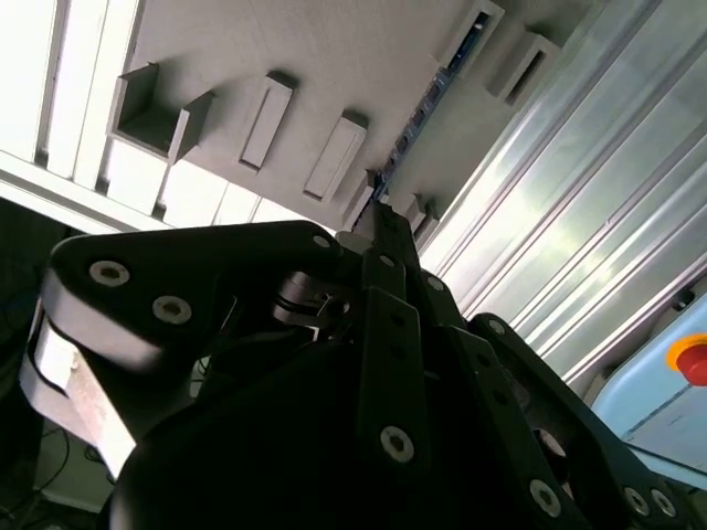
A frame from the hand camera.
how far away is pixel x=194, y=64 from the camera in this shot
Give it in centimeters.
About 24.6 centimeters.
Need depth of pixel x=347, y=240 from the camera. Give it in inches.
About 5.3 inches.
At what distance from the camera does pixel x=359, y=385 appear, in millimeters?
About 73 millimeters.
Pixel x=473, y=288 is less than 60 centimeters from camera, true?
Yes.
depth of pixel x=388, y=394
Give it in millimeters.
About 74 millimeters.
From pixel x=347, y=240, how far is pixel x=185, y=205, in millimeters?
About 205 millimeters.
